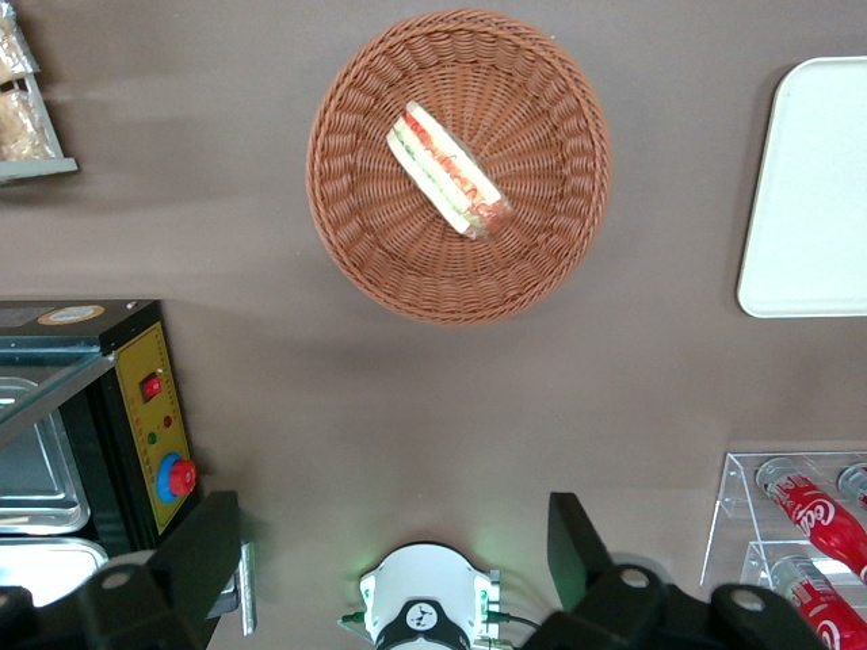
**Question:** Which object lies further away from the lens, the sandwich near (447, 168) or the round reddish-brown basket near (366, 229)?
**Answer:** The round reddish-brown basket, it's more distant.

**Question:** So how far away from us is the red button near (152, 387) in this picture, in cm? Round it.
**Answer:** It's roughly 59 centimeters from the lens.

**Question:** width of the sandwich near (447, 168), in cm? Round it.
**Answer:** 5 centimeters or so.

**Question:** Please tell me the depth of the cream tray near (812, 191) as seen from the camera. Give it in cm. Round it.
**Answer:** It's 56 centimeters away.

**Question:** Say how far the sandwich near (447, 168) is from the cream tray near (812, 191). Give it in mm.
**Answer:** approx 401 millimeters

